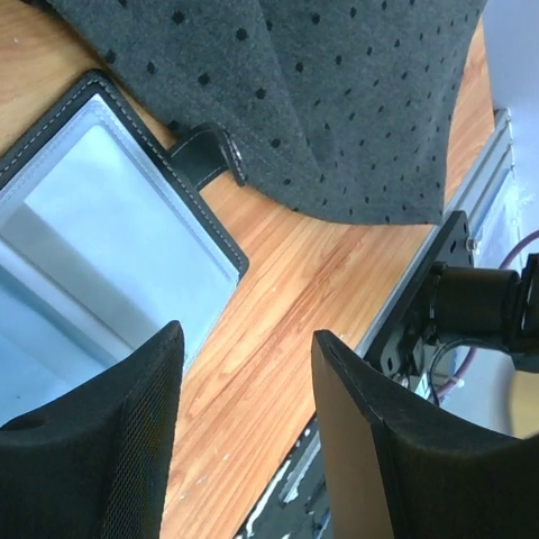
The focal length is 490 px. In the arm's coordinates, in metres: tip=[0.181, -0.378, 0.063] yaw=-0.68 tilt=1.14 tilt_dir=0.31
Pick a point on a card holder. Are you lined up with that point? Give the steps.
Card holder: pixel (80, 252)
Going straight down, the gripper lands at: (155, 322)
Offset right in the picture ≈ -0.032 m
Offset up in the picture ≈ 0.025 m
Picture right, in the arm's axes = (cos(yaw), sin(yaw)) = (cos(-0.68), sin(-0.68)) = (0.778, -0.629)
Picture up, in the arm's axes = (-sin(yaw), cos(yaw)) = (0.629, 0.778)
Move = offset right * picture right + offset up * picture up = -0.032 * (0.778, -0.629) + 0.025 * (0.629, 0.778) = (-0.009, 0.040) m
New position = tip + move = (0.181, -0.378) + (-0.009, 0.040) = (0.172, -0.338) m
Distance to move = sqrt((-0.009)^2 + 0.040^2) = 0.041 m
Lined up (within 0.02 m)? 0.041 >= 0.02, so no
